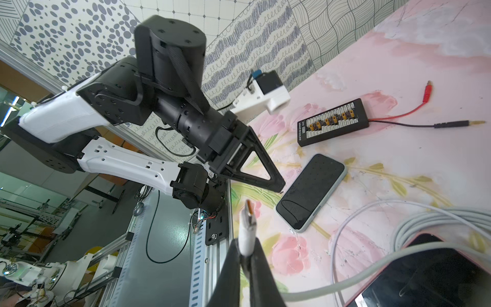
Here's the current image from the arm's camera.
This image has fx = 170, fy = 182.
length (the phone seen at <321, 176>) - 14.8cm.
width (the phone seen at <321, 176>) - 7.2cm.
